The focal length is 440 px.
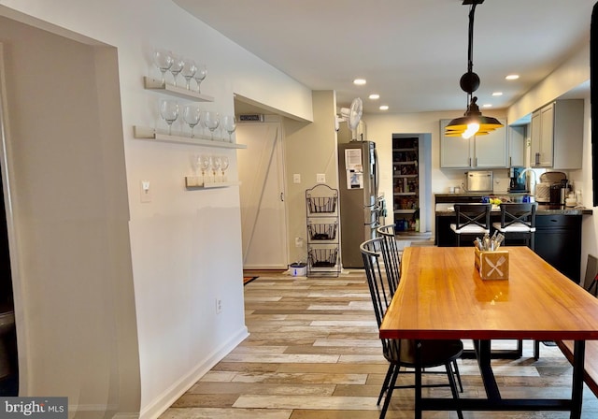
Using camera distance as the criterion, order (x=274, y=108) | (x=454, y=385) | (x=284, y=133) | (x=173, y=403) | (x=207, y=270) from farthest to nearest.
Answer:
(x=284, y=133)
(x=274, y=108)
(x=207, y=270)
(x=173, y=403)
(x=454, y=385)

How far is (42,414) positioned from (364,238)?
4.27 metres

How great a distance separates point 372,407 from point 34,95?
2.46 meters

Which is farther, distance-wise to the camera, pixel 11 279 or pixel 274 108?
pixel 274 108

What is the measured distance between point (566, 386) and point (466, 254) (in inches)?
37.2

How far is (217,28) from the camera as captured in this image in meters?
3.11

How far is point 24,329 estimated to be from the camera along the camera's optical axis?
236 cm

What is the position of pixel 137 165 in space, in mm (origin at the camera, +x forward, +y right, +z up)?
(2277, -839, 231)

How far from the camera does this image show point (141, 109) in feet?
7.63

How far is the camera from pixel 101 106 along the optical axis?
2.19m

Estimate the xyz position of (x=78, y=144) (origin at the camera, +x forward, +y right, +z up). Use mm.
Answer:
(2256, -1139, 335)

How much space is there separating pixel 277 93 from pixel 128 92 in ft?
7.79

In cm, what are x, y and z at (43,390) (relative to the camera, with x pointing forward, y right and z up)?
(238, -139, -98)

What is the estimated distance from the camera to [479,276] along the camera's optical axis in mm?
2324

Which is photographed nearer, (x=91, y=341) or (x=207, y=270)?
(x=91, y=341)

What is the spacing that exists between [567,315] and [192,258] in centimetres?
206

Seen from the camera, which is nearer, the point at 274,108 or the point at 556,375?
the point at 556,375

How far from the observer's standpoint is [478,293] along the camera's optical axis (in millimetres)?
2018

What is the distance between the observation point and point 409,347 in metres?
2.20

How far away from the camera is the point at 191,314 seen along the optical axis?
2791 millimetres

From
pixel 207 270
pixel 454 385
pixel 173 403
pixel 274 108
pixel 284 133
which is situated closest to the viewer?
pixel 454 385

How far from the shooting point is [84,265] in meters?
2.31

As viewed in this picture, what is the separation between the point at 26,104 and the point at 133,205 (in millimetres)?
776
